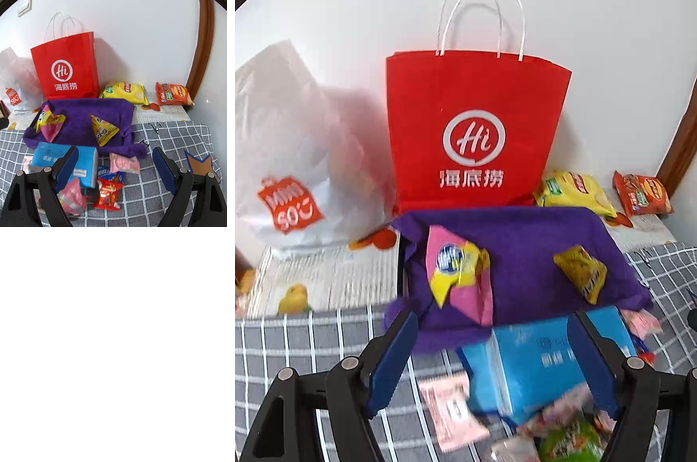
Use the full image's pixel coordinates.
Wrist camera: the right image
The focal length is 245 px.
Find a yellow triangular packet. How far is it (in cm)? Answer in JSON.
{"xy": [582, 272], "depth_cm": 31.9}
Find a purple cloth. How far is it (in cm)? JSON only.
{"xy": [528, 244], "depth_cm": 39.0}
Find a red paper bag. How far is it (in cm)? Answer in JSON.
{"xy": [473, 132], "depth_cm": 29.8}
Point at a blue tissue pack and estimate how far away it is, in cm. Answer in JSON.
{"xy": [536, 363], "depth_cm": 20.8}
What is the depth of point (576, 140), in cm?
45.8
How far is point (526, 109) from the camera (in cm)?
28.0
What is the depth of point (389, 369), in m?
0.075
